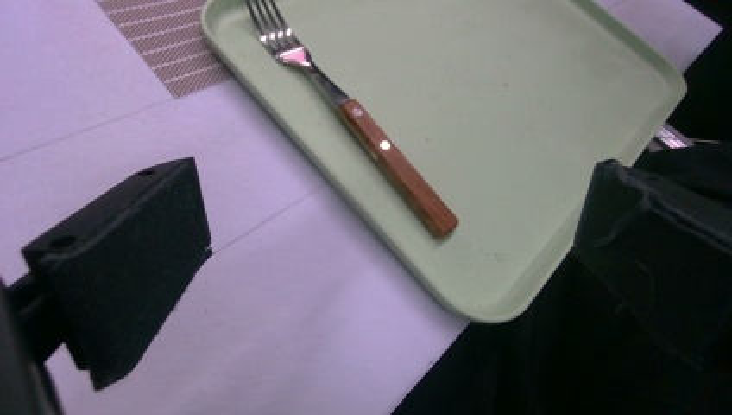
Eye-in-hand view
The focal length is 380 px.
Give me the range from the camera to the fork @ <380, 147>.
21.8 cm.
In this picture, how far from the camera is the tray @ <534, 111>?
29.2 cm.
What's the distance to the point at <568, 270> from the camera position?
23.3 cm.
